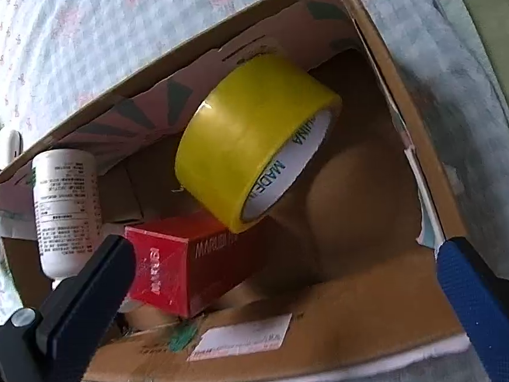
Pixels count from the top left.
(1) Of the two, the yellow tape roll @ <254, 136> and the green label @ <182, 335>, which one is farther back?
Solution: The green label is further away.
(2) Give your best guess for how wide the yellow tape roll @ <254, 136> is.
Solution: That'd be about 0.084 metres.
(3) Next, the distance between the green label @ <182, 335> and the red carton @ <177, 264>.
Solution: Approximately 0.106 metres.
(4) Who's closer to the camera, the open cardboard box @ <404, 114> or the red carton @ <177, 264>?
Solution: the open cardboard box
